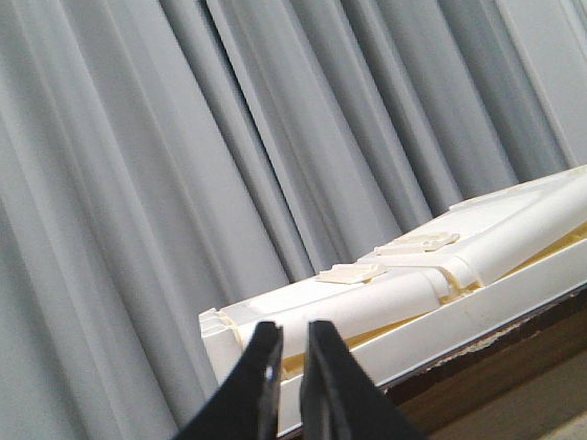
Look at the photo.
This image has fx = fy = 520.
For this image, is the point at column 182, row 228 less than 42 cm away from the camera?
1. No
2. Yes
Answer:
1
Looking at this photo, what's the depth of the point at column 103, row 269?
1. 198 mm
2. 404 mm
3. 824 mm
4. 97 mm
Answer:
3
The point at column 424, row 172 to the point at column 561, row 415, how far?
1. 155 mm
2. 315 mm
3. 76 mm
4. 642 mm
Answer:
4
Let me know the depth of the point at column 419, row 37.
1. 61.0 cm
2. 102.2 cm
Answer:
2
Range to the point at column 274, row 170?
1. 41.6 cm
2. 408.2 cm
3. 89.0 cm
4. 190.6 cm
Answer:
3
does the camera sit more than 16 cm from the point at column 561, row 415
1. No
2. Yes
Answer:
2
